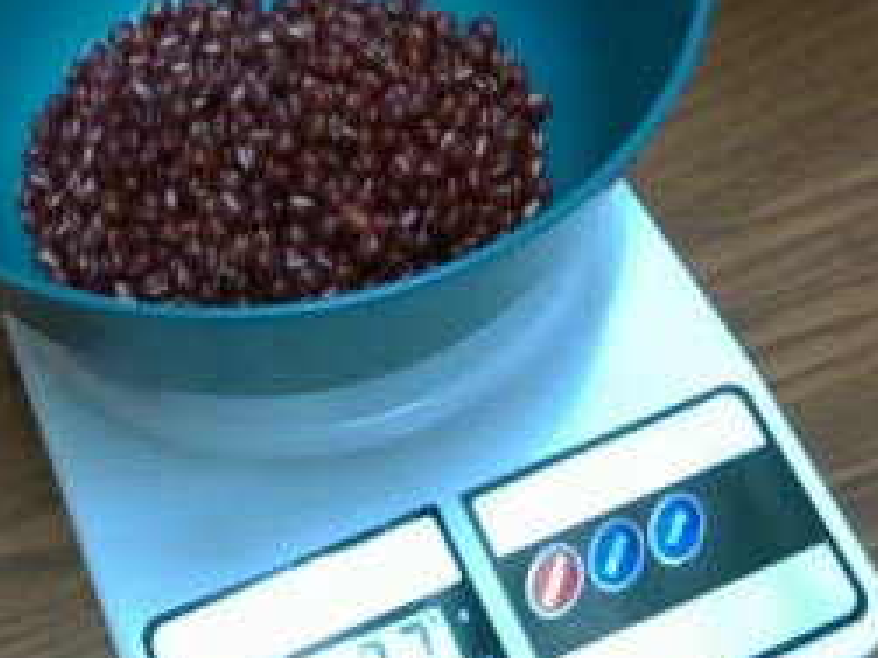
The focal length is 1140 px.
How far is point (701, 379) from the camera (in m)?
0.250
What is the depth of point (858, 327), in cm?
27.6
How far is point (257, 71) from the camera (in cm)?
25.6
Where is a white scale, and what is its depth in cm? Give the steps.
Position in the image: (470, 572)
Endpoints: (113, 632), (765, 387)
Apparent span = sqrt((765 - 113)^2 + (632 - 387)^2) = 697 px
True span: about 15.0 cm
Distance = focal length * true span / apparent span = 1140 * 15.0 / 697 = 24.5 cm
